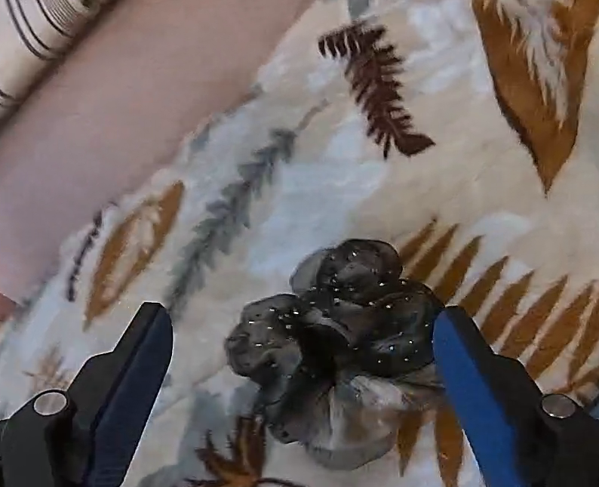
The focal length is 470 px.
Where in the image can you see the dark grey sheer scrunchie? (341, 340)
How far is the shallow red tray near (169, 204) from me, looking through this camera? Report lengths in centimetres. no shallow red tray visible
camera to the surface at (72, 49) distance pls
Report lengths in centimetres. 46
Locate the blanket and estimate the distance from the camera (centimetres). (386, 137), 30 cm
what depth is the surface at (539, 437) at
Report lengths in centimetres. 7
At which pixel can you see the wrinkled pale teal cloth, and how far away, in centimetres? wrinkled pale teal cloth not found
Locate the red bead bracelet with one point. red bead bracelet not visible
